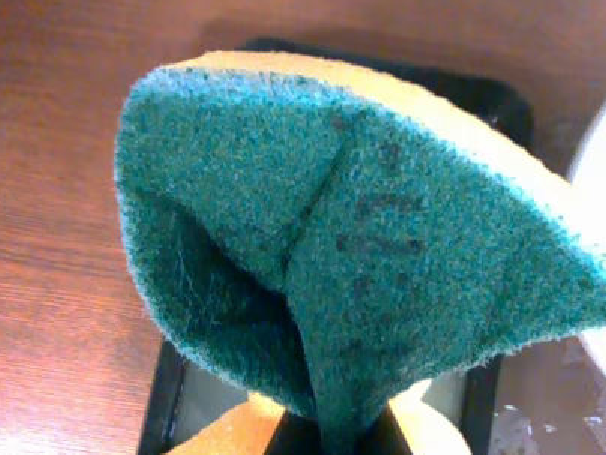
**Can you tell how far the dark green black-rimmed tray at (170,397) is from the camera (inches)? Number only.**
11.5

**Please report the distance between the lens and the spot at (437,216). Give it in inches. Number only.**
2.4

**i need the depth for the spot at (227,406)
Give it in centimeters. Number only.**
29.9

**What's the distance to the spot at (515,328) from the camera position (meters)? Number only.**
0.064

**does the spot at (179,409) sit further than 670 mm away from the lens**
Nope

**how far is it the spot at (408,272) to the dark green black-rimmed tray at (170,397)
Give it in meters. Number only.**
0.262

